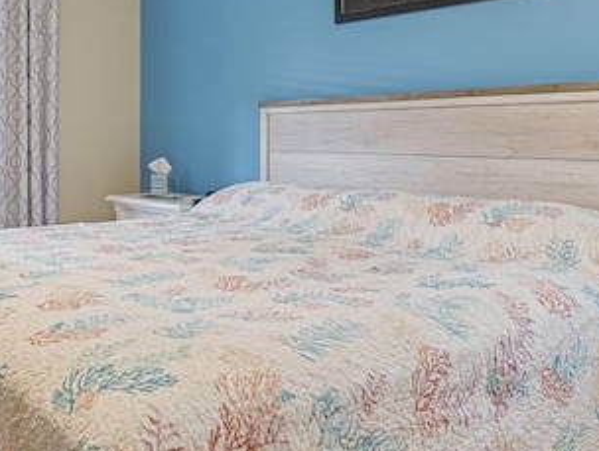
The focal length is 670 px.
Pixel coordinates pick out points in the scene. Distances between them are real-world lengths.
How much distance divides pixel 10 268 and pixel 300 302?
77cm

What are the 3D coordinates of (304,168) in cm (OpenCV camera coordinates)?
(2, -28, 323)

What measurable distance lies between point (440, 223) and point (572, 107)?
61 centimetres

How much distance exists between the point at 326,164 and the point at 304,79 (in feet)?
1.73

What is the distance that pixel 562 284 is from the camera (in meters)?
1.75

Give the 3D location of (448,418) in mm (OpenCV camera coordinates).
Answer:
(250, 331, 1296)

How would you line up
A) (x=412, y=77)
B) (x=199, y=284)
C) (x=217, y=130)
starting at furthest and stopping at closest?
1. (x=217, y=130)
2. (x=412, y=77)
3. (x=199, y=284)

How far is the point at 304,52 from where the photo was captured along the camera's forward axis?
336cm

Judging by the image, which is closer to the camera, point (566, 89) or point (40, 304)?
point (40, 304)

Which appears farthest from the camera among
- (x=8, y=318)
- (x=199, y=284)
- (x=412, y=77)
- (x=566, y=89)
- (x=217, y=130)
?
(x=217, y=130)

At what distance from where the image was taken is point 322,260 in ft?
6.57

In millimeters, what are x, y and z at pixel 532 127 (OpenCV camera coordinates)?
(800, -357, 2480)

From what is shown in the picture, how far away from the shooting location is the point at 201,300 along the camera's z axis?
1.45 meters

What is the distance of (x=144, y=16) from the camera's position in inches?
169

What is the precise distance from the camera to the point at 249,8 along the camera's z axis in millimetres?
3615

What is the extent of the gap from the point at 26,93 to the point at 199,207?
1.41 metres

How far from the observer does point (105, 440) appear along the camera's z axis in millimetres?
868

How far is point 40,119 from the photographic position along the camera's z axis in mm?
3715

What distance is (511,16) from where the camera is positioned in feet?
8.65

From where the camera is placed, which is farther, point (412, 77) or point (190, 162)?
point (190, 162)

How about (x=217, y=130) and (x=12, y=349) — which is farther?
(x=217, y=130)

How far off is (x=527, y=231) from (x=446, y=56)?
1.03m

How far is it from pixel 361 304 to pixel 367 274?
35 centimetres
